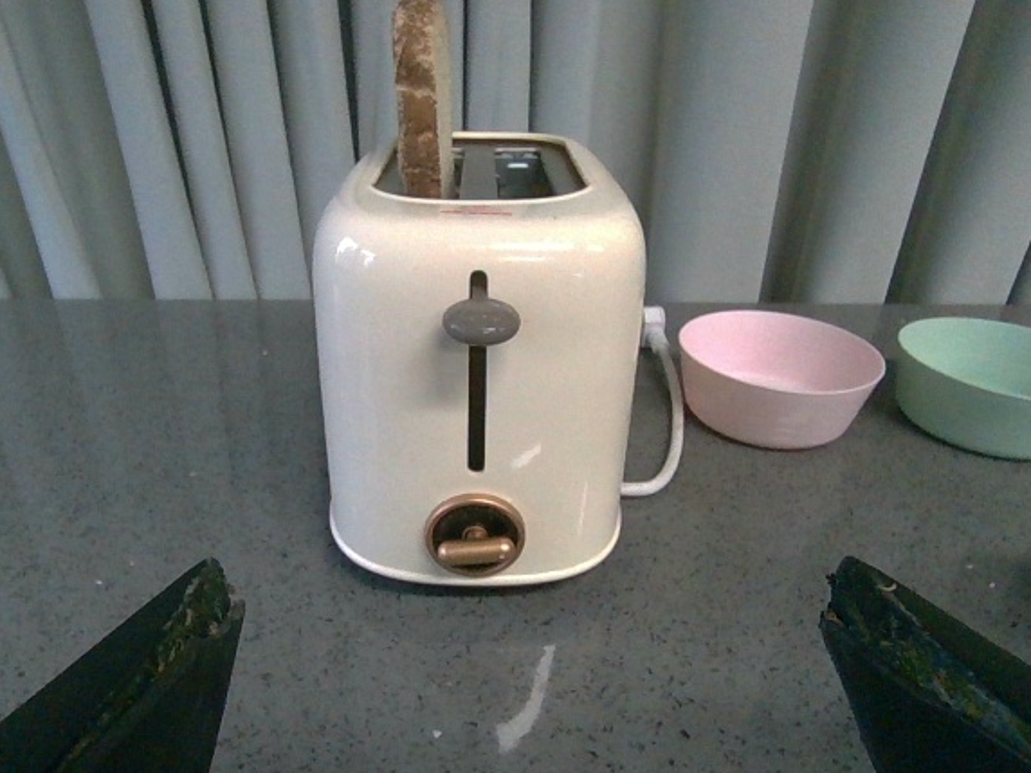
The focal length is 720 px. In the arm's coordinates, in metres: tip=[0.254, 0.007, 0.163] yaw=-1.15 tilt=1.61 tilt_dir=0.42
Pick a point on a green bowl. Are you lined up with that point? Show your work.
Green bowl: at (972, 402)
Spot straight below the gripper: below the picture
Gap right in the picture ≈ 0.284 m
Gap up in the picture ≈ 0.274 m
Picture right, in the arm's axes = (cos(yaw), sin(yaw)) = (cos(-1.15), sin(-1.15)) = (0.408, -0.913)
Picture up, in the arm's axes = (-sin(yaw), cos(yaw)) = (0.913, 0.408)
Move = gap right * picture right + gap up * picture up = 0.284 * (0.408, -0.913) + 0.274 * (0.913, 0.408) = (0.366, -0.147) m
Goal = tip + move = (0.254, 0.007) + (0.366, -0.147) = (0.620, -0.140) m
Distance to move = sqrt(0.366^2 + (-0.147)^2) = 0.394 m
Lined up (within 0.02 m)? 0.394 >= 0.02, so no
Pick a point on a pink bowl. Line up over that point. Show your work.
Pink bowl: at (792, 399)
Spot straight below the gripper: below the picture
Gap right in the picture ≈ 0.177 m
Gap up in the picture ≈ 0.266 m
Picture right, in the arm's axes = (cos(yaw), sin(yaw)) = (cos(-1.15), sin(-1.15)) = (0.408, -0.913)
Picture up, in the arm's axes = (-sin(yaw), cos(yaw)) = (0.913, 0.408)
Move = gap right * picture right + gap up * picture up = 0.177 * (0.408, -0.913) + 0.266 * (0.913, 0.408) = (0.315, -0.053) m
Goal = tip + move = (0.254, 0.007) + (0.315, -0.053) = (0.569, -0.046) m
Distance to move = sqrt(0.315^2 + (-0.053)^2) = 0.319 m
Already lined up (within 0.02 m)? 0.319 >= 0.02, so no
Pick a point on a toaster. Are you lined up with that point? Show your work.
Toaster: at (480, 312)
Spot straight below the gripper: below the picture
Gap right in the picture ≈ 0.000 m
Gap up in the picture ≈ 0.129 m
Picture right, in the arm's axes = (cos(yaw), sin(yaw)) = (cos(-1.15), sin(-1.15)) = (0.408, -0.913)
Picture up, in the arm's axes = (-sin(yaw), cos(yaw)) = (0.913, 0.408)
Move = gap right * picture right + gap up * picture up = 0.000 * (0.408, -0.913) + 0.129 * (0.913, 0.408) = (0.118, 0.053) m
Goal = tip + move = (0.254, 0.007) + (0.118, 0.053) = (0.372, 0.060) m
Distance to move = sqrt(0.118^2 + 0.053^2) = 0.129 m
Lined up (within 0.02 m)? 0.129 >= 0.02, so no
